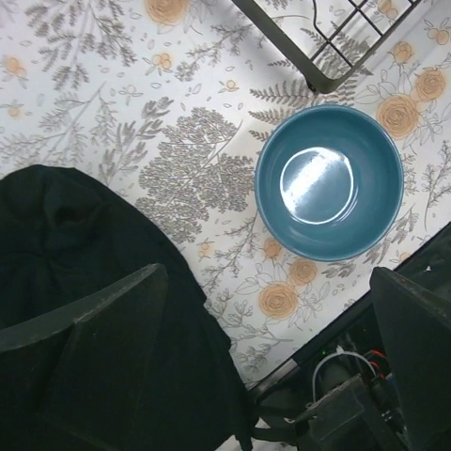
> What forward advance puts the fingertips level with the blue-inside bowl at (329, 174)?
Roughly 15.6 centimetres.
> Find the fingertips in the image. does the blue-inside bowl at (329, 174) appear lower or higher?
Higher.
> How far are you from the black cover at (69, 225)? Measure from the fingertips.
Roughly 22.1 centimetres.
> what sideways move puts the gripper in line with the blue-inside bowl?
Right 5.0 centimetres.
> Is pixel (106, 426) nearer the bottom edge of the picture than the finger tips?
Yes.
